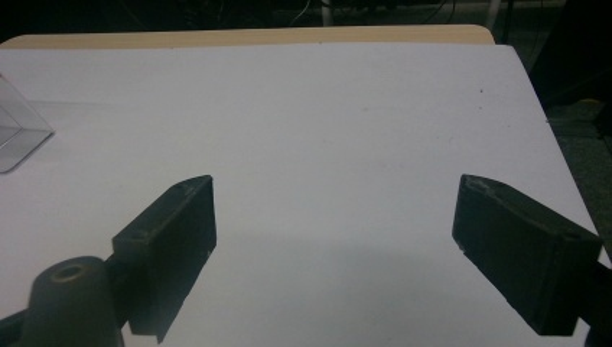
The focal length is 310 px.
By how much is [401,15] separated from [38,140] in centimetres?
194.6

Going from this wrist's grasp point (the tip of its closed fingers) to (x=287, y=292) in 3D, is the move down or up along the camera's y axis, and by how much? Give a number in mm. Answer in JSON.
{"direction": "down", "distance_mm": 60}

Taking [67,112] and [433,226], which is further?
[67,112]

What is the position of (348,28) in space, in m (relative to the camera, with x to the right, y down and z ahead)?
(0.059, -0.199, 0.430)

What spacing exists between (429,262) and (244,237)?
111 mm

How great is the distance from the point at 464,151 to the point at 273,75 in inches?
7.86

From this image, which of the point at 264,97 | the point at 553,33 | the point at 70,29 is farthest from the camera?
the point at 70,29

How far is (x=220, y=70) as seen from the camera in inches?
13.84

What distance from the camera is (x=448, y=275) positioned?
6.64 inches

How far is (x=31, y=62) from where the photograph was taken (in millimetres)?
438

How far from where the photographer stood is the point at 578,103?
114.3 cm

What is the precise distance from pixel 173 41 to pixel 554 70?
1.16m

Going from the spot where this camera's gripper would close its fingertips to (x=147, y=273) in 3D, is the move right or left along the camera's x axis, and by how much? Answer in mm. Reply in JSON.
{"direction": "left", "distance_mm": 41}

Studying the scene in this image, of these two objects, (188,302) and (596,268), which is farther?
(188,302)

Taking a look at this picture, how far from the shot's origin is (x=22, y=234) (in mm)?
225

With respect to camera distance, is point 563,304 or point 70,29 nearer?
point 563,304

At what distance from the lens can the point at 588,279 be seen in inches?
2.54

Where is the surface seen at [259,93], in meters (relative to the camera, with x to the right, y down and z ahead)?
(-0.046, -0.078, 0.310)

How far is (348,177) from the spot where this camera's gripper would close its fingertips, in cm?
11.3

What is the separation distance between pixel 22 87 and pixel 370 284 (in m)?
0.48

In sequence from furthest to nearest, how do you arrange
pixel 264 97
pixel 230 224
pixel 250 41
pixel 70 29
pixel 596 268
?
1. pixel 70 29
2. pixel 250 41
3. pixel 264 97
4. pixel 230 224
5. pixel 596 268

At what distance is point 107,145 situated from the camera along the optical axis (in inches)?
11.20

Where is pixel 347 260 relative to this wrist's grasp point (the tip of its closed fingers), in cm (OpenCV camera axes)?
(1.5, 4.4, 6.9)

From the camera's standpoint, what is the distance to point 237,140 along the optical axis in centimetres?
26.5

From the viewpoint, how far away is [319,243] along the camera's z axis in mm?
191

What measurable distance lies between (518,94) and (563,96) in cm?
105.7

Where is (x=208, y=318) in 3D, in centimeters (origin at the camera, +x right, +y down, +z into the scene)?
(-5.2, 7.9, 16.9)
